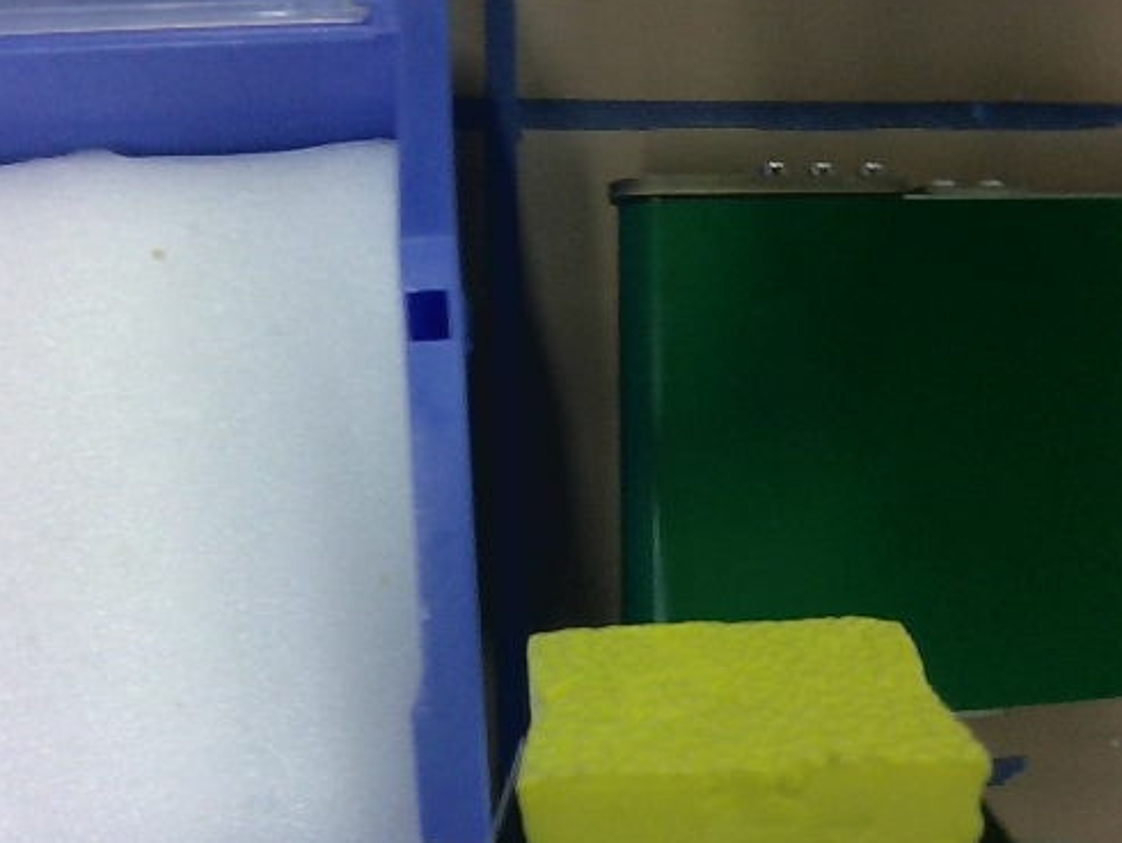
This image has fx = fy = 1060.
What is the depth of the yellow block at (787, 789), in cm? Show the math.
Physical span: about 5.2 cm
Endpoints: (520, 789), (983, 789)
Span in the image = 983 - 520 = 463 px
Depth = focal length * physical span / span in the image = 1060 * 5.2 / 463 = 11.9 cm
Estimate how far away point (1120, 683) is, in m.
0.278
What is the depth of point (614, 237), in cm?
32.4
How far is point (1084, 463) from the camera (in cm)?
27.4
